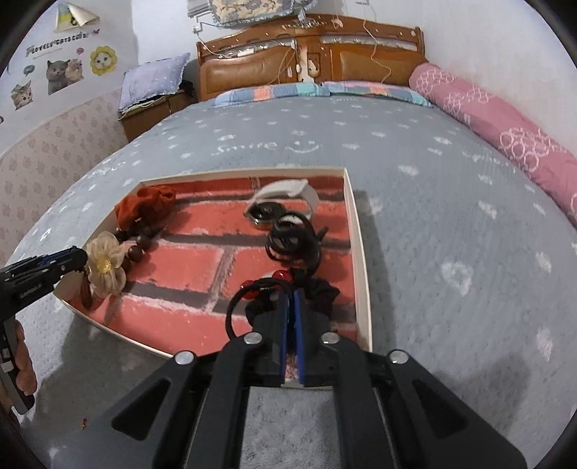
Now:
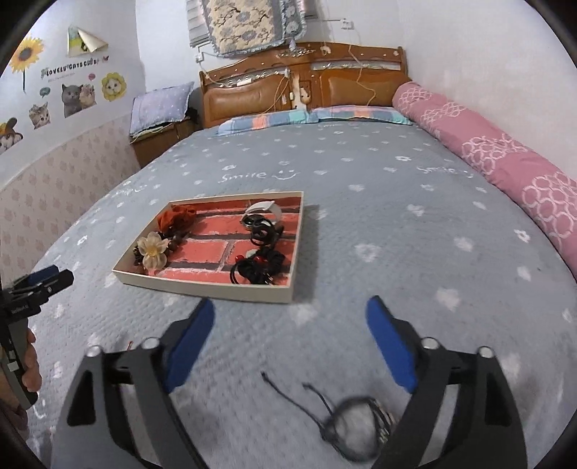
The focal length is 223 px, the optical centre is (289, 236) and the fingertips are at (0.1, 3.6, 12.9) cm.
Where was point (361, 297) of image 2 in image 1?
[468, 366]
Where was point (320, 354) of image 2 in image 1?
out of view
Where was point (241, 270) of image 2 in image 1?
[254, 318]
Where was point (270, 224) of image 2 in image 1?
[302, 222]
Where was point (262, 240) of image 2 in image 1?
[290, 254]
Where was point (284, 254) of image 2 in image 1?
[334, 283]
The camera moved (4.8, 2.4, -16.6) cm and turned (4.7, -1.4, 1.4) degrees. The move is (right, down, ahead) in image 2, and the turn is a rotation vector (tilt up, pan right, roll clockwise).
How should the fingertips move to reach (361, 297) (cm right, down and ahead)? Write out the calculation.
Same point in image 1: (468, 366)
Lens distortion: too large to triangulate
Depth by eye ≈ 26.2 cm
Right of the camera ≈ 9.0 cm
Down from the camera ≈ 7.6 cm
From the fingertips = (right, down, depth) − fingertips = (9.0, 7.6, 26.2) − (0.1, 3.6, 12.9) = (8.9, 4.0, 13.3) cm
Between the fingers? no
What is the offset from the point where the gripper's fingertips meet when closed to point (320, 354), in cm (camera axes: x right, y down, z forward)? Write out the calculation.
Same point in image 1: out of view, so can't triangulate
Depth by eye ≈ 21.3 cm
Right of the camera ≈ 3.3 cm
Down from the camera ≈ 12.6 cm
From the fingertips = (right, down, depth) − fingertips = (3.3, 12.6, 21.3) − (0.1, 3.6, 12.9) = (3.2, 9.0, 8.4) cm
Between the fingers? no
